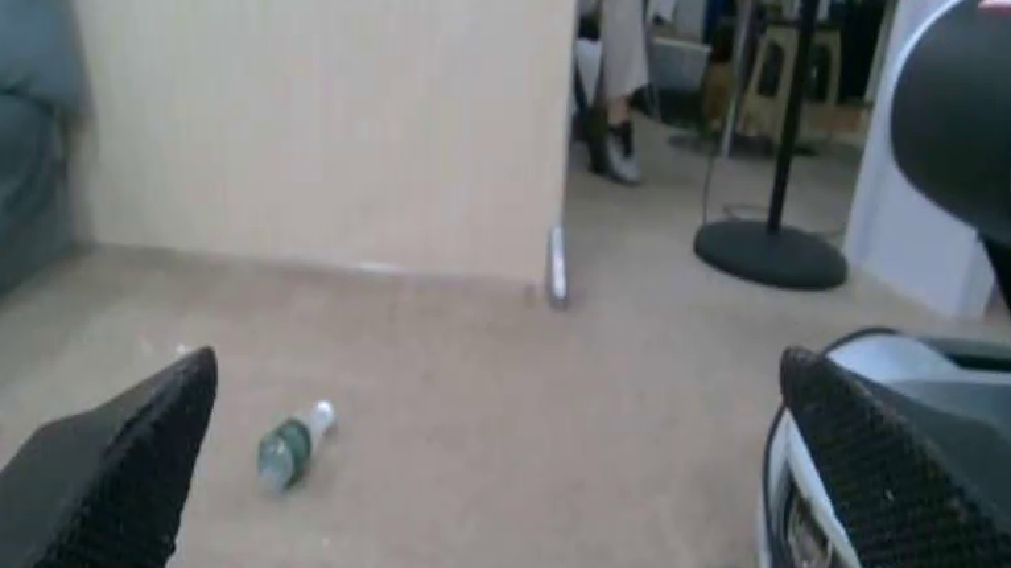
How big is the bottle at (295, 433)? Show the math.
Actual size: about 15.3 cm
Opposite edges: (264, 487), (314, 404)
Apparent size = sqrt((314 - 264)^2 + (487 - 404)^2) = 97 px
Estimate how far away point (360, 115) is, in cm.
153.7
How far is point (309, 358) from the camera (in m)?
1.25
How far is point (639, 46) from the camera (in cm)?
249.9
